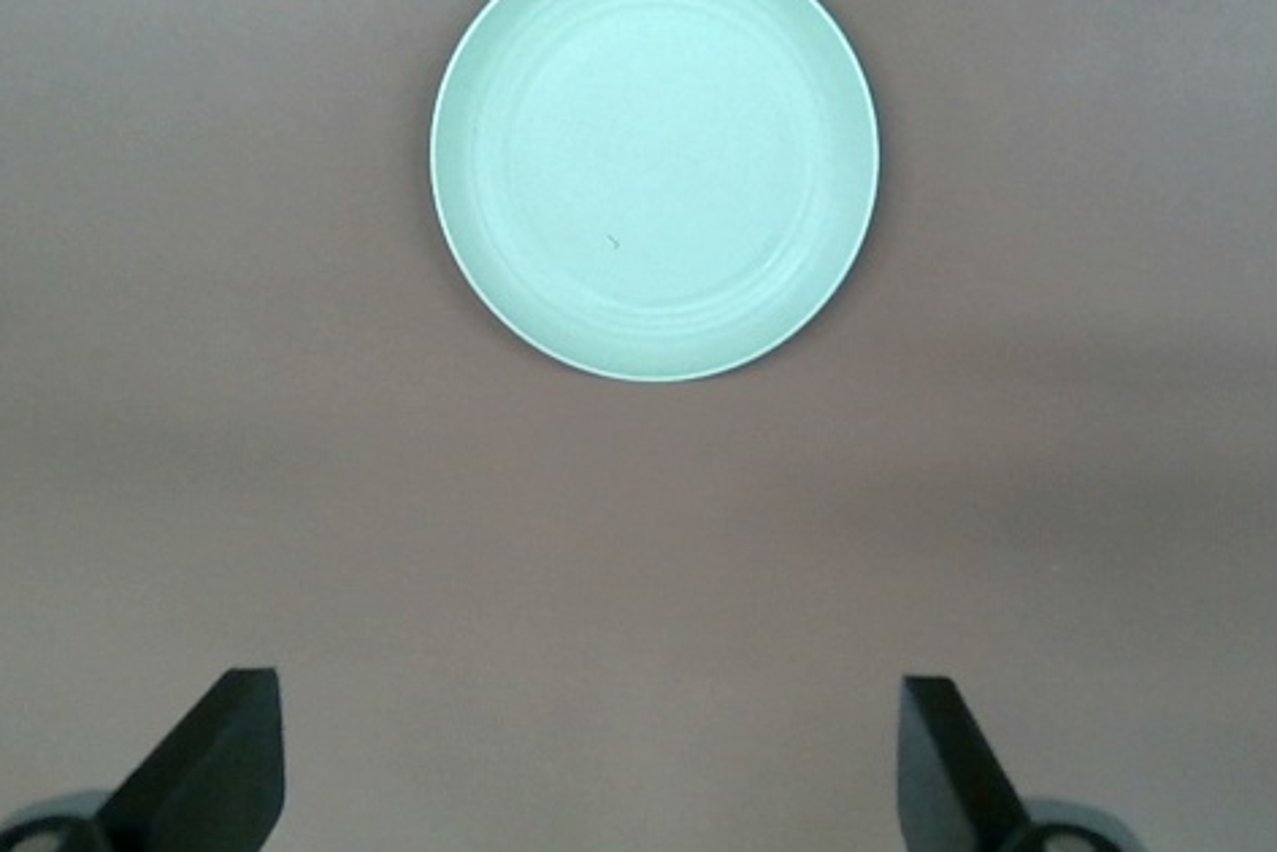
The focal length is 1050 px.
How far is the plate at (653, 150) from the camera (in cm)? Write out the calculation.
Real span ≈ 22.5 cm
Opposite edges: (431, 156), (877, 156)
Span in pixels = 877 - 431 = 446 px
Distance from the camera = focal length × real span / span in pixels = 1050 × 22.5 / 446 = 53.0 cm
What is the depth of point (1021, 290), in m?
0.559
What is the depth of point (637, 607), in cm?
60.2
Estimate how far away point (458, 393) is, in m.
0.581
